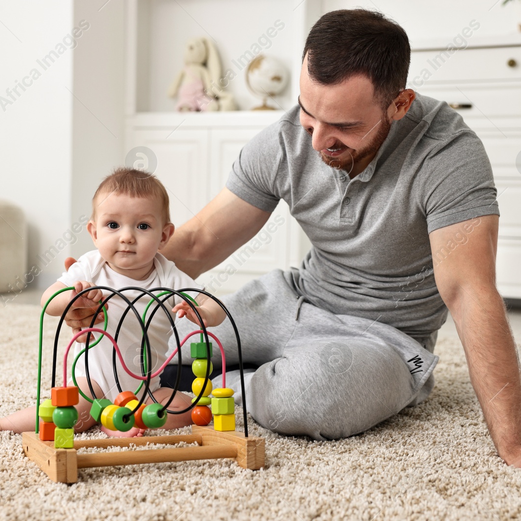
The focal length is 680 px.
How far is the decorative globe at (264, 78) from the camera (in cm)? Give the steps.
Endpoints: (262, 54), (262, 110)
Physical size ≈ 23.9 cm
Size in the image = 110 - 54 = 56 px
Distance from the camera = focal length * physical size / size in the image = 680 * 23.9 / 56 = 290.2 cm
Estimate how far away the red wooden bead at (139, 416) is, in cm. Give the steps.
Endpoints: (141, 403), (142, 429)
Physical size ≈ 3.3 cm
Size in the image = sqrt((142 - 141)^2 + (429 - 403)^2) = 26 px
Distance from the camera = focal length * physical size / size in the image = 680 * 3.3 / 26 = 86.3 cm
